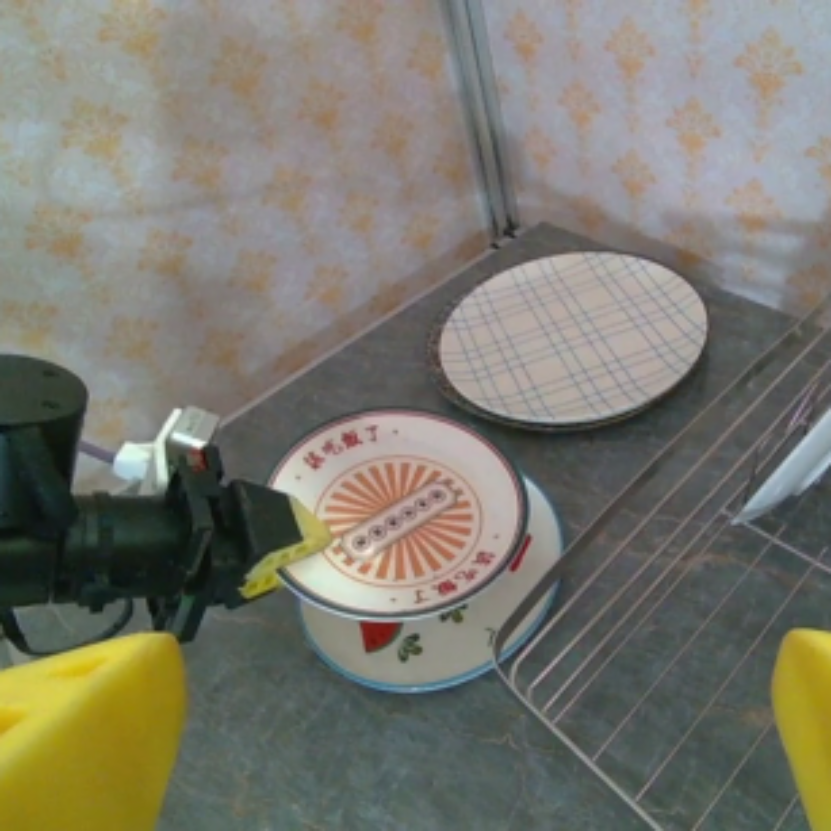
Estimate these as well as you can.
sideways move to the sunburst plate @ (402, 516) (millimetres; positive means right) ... -50
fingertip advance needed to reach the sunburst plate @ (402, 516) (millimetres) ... 313
